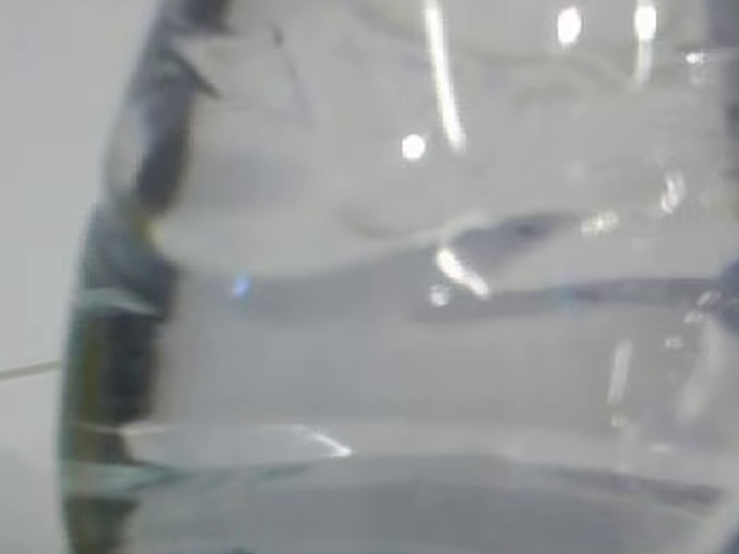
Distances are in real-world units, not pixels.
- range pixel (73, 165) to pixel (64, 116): 5.1 centimeters.
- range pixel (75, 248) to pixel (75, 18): 26.3 centimeters.
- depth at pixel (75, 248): 33.5 centimeters.
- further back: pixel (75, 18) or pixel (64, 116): Pixel (75, 18).
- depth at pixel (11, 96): 44.9 centimeters.
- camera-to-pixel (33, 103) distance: 44.3 centimeters.
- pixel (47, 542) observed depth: 22.1 centimeters.
